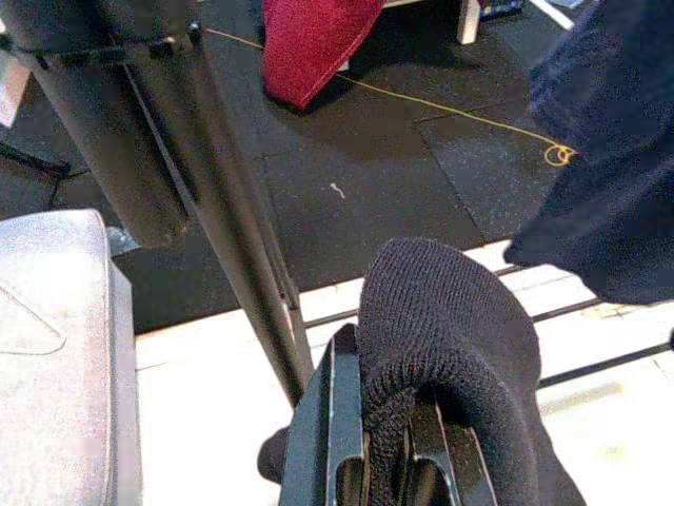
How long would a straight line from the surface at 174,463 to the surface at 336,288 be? 18 in.
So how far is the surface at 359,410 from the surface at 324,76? 52 in.
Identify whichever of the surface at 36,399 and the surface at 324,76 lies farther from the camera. The surface at 324,76.
